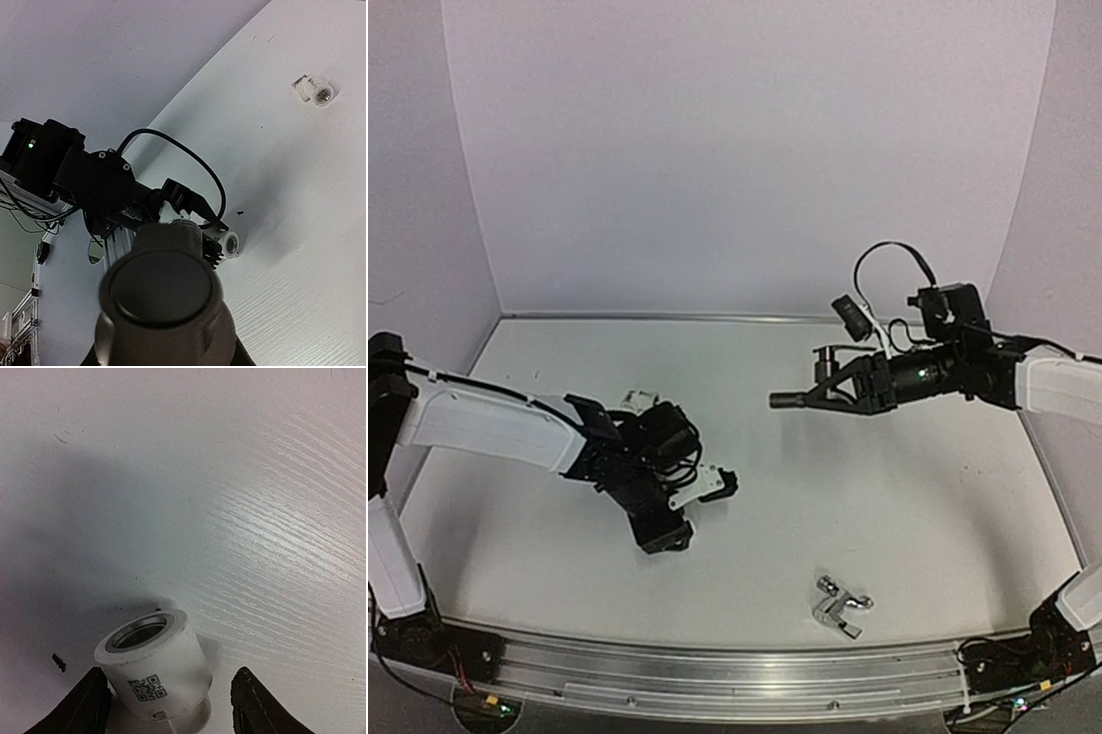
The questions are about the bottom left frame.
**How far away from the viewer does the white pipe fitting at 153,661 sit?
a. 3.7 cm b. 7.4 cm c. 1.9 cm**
b

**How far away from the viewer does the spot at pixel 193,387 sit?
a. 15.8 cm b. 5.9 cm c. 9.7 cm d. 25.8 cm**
c

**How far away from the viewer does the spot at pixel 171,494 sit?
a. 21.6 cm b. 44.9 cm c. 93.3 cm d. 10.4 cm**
d

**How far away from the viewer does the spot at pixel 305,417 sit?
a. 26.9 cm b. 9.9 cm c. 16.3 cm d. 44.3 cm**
b

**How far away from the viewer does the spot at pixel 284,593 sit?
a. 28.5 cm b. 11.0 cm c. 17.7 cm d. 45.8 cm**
b

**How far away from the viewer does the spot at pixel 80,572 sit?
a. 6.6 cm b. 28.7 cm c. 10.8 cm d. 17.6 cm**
c

